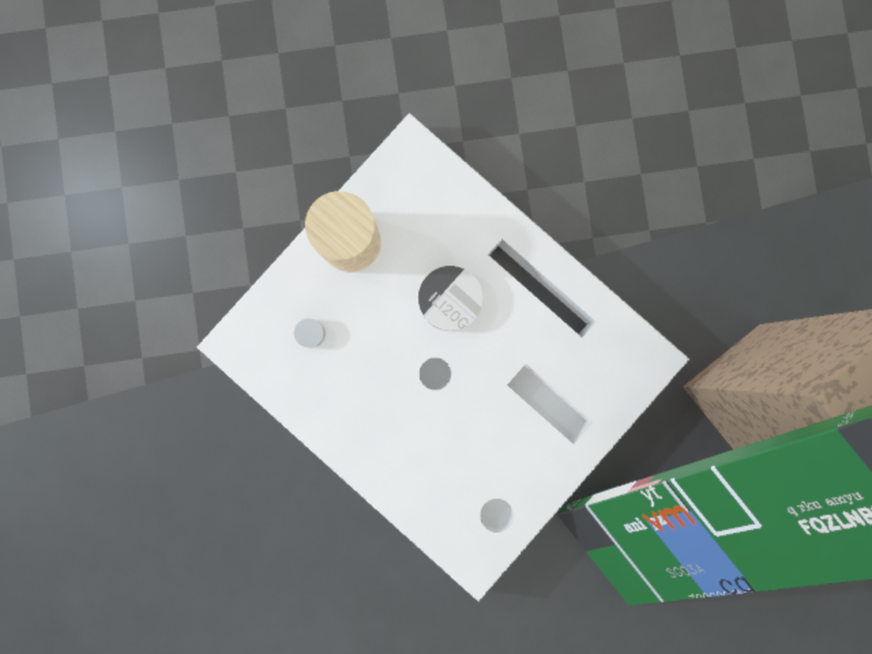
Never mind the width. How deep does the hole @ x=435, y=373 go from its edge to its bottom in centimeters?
1.8

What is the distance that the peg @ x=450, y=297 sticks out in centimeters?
0.8

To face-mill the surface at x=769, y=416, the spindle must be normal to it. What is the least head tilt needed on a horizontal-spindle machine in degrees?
0

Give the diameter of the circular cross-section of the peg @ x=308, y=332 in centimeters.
1.2

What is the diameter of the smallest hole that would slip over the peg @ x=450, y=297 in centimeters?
2.6

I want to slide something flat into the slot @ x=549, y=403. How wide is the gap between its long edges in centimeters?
1.2

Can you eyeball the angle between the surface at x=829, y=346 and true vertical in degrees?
0

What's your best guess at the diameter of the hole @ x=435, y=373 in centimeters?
1.4

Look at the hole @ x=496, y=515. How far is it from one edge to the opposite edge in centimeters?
1.4

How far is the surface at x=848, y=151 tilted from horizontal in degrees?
0

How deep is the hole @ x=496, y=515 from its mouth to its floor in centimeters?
1.0

